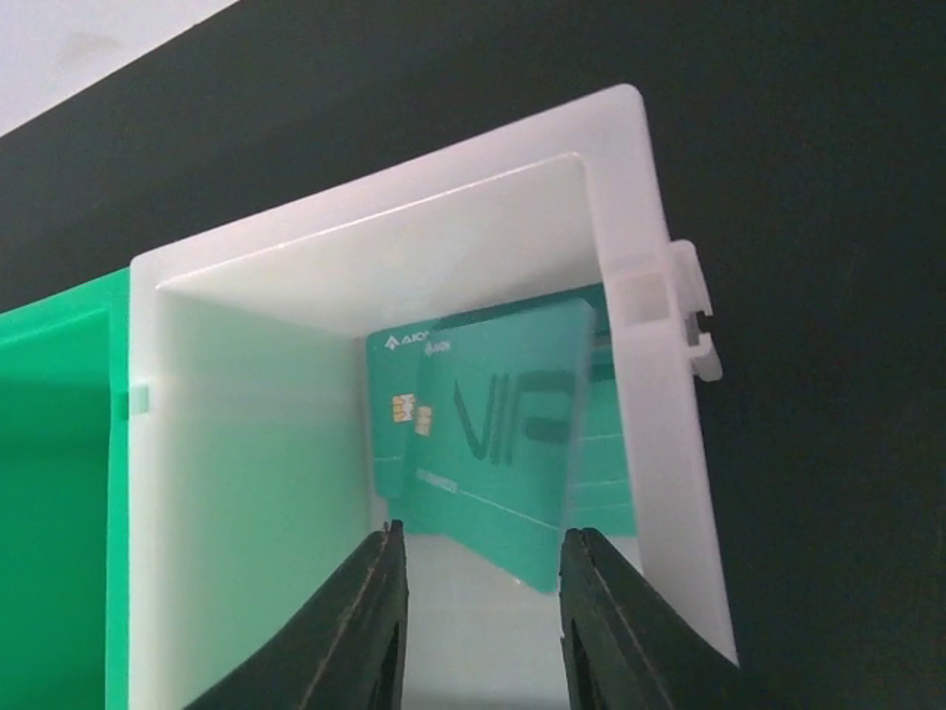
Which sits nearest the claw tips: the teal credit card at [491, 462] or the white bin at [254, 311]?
The teal credit card is closer.

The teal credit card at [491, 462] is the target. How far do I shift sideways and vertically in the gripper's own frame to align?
Move 0.003 m right and 0.030 m down.

